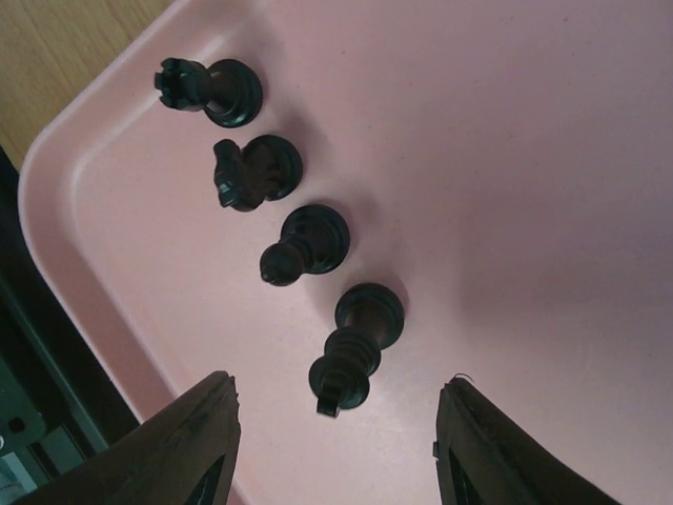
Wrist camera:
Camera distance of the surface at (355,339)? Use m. 0.093m
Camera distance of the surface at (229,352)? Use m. 0.137m
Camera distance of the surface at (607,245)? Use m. 0.098m
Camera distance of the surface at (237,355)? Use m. 0.137m
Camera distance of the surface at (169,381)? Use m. 0.147m
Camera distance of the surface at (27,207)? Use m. 0.129m
